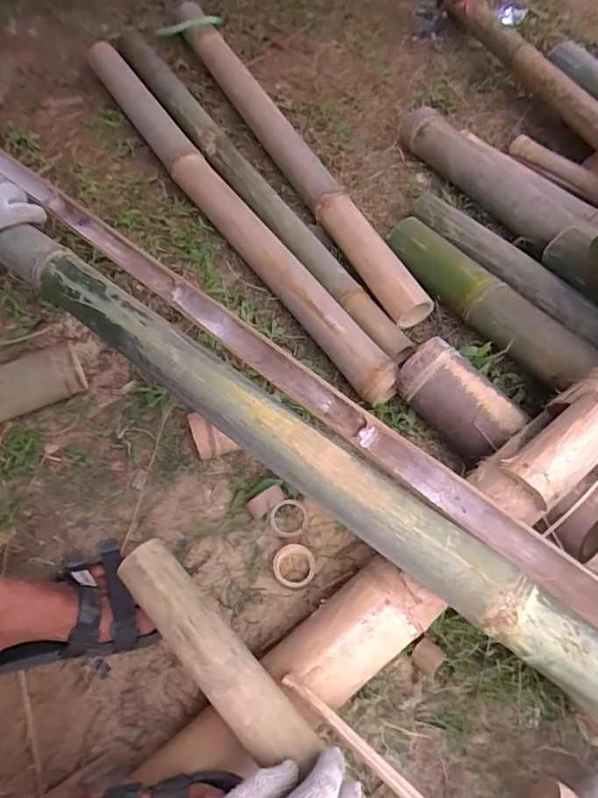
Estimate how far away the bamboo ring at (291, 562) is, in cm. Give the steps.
Edges: (294, 543), (294, 589)
True size: about 5.7 cm
Apparent size = 589 - 543 = 46 px
Focal length: about 520 px
Distance from the camera = focal length * true size / apparent size = 520 * 5.7 / 46 = 64.4 cm
